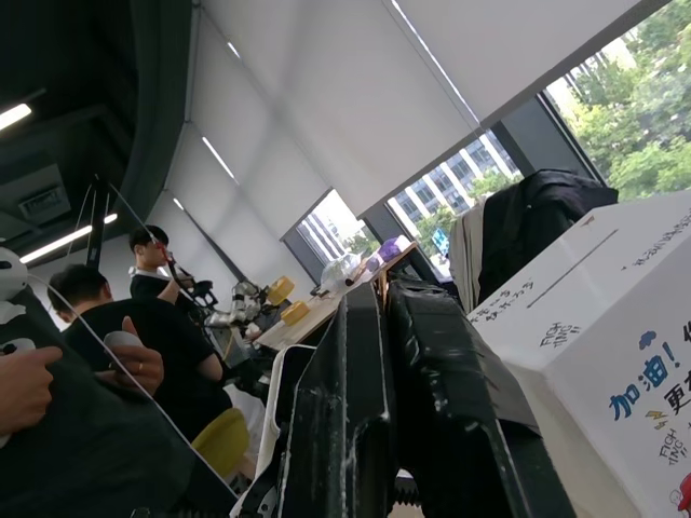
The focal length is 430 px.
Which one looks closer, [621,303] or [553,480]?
[553,480]

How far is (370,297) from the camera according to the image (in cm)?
8.7

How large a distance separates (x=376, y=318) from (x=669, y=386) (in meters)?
0.20

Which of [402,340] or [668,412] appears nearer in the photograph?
[402,340]

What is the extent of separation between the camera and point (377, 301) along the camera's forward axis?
0.279ft

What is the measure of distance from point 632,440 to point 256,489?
17.3cm

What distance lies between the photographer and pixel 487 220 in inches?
40.99

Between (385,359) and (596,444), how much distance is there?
191 millimetres

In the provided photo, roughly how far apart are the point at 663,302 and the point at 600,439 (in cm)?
7.3

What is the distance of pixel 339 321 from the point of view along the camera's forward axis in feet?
0.25

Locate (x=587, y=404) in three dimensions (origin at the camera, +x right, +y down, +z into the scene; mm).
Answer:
(118, 68, 202)

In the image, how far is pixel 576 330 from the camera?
0.21 metres

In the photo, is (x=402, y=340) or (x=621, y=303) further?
(x=621, y=303)

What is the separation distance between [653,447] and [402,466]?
0.657 ft

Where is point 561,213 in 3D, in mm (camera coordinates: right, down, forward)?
(453, -95, 862)

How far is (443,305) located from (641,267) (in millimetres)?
188

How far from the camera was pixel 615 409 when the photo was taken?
0.20 meters

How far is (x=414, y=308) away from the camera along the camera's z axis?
2.96 inches

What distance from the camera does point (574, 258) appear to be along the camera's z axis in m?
0.26

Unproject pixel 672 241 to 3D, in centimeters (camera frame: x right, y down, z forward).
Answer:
(16.8, -1.0, 21.3)

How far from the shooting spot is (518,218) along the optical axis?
935 mm
